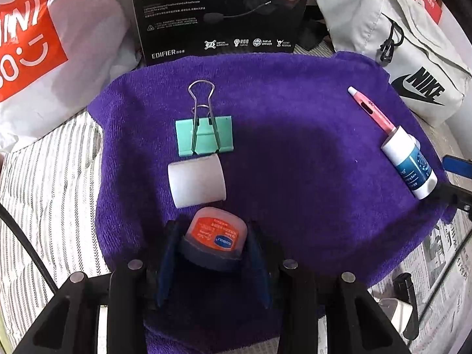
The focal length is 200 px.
Measured across, the small jar at 212,244 comes to 32 millimeters.
In the depth comparison of the purple towel and the pink pen, the closer one is the purple towel.
From the lens, the small jar at 212,244 is about 103 millimeters away.
